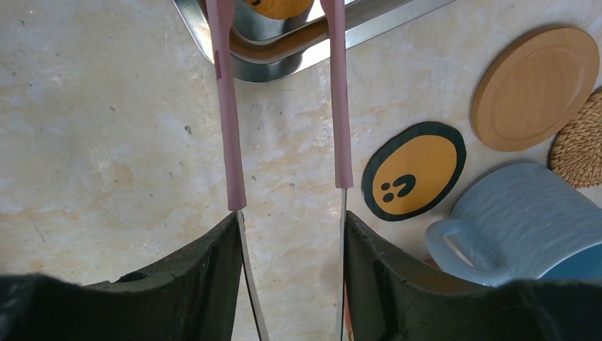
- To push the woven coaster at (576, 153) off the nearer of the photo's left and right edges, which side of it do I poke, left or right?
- Left.
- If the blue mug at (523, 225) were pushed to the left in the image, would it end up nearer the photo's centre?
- Yes.
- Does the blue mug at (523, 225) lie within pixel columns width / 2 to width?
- Yes.
